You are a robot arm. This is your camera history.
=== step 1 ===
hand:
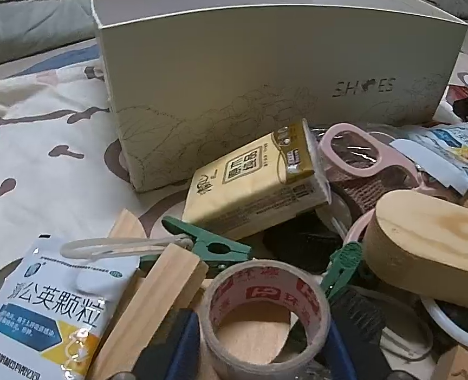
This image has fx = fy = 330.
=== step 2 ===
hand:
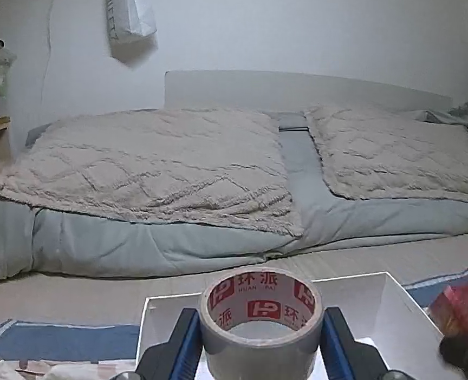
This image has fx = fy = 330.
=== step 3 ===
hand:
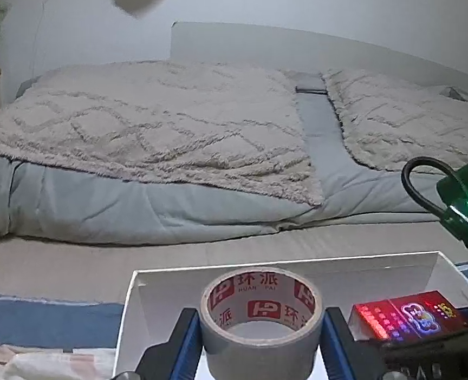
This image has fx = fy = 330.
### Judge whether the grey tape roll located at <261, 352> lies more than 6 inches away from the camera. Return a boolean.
False

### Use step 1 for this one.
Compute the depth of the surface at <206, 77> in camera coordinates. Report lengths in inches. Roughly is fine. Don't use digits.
Seven inches

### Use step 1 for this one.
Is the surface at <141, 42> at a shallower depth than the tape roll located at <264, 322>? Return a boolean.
False

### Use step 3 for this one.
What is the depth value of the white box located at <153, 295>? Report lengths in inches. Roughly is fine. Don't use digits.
Eleven inches

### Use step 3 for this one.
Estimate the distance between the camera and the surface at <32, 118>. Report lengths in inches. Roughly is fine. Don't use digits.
Twenty-one inches

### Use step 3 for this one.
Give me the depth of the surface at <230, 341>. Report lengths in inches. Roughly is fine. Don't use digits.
Four inches

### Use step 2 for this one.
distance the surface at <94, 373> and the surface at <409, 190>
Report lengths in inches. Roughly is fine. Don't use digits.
Thirty-two inches

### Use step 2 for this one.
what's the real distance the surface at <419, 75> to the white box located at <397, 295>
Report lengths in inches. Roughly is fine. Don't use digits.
Forty-four inches

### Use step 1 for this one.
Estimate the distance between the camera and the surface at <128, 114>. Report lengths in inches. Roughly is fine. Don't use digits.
Seven inches

